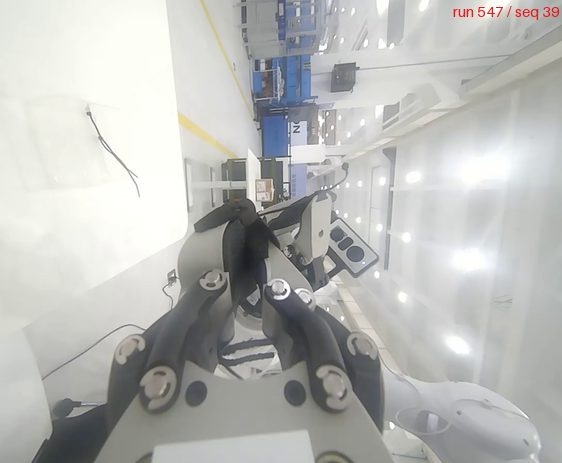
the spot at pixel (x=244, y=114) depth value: 4.40 meters
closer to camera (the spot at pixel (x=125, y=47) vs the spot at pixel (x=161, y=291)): the spot at pixel (x=125, y=47)
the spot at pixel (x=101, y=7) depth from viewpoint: 0.29 meters
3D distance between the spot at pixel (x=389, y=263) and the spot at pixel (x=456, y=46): 4.34 meters
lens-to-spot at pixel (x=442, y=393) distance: 0.43 meters
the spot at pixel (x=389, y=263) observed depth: 6.00 meters
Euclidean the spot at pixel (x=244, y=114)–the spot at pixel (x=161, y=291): 3.90 meters
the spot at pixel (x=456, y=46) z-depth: 4.42 meters
